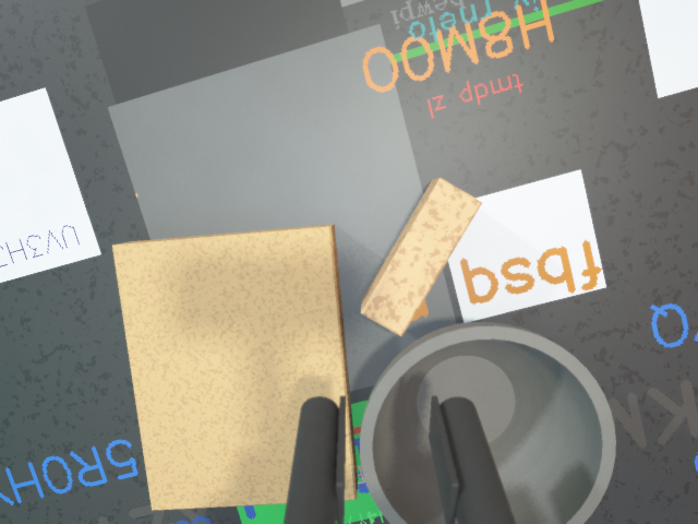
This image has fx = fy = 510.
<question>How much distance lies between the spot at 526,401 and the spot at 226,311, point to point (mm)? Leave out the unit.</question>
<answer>122</answer>
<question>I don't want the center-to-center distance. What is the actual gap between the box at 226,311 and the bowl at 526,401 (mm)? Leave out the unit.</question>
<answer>11</answer>
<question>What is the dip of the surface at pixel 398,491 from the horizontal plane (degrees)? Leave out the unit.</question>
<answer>76</answer>
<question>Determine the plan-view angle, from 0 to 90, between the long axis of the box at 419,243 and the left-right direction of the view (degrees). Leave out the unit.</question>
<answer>60</answer>
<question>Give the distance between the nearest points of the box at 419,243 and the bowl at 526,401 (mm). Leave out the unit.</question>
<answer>4</answer>
